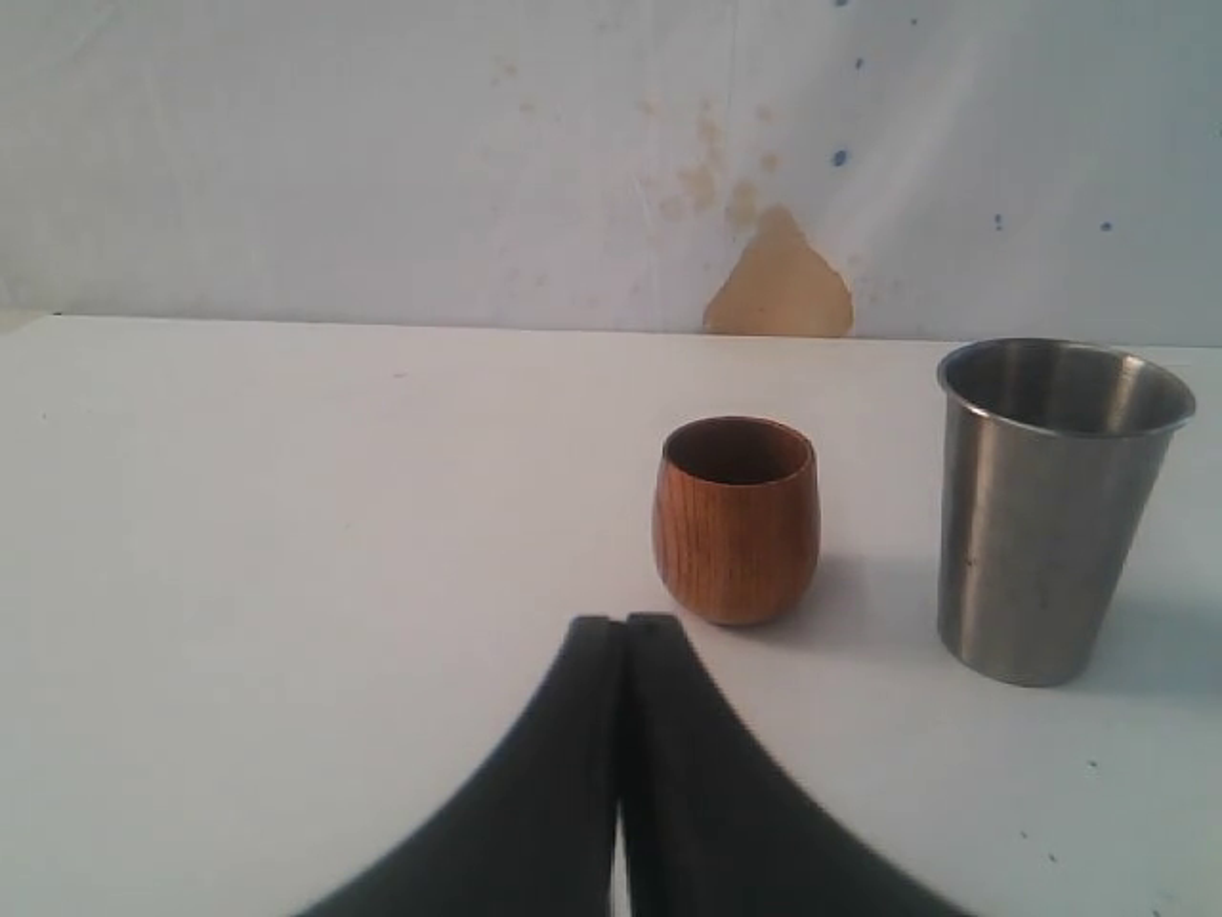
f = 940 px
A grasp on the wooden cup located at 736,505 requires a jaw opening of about 7cm.
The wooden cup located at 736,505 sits 39cm from the camera.
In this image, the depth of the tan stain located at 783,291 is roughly 69cm.
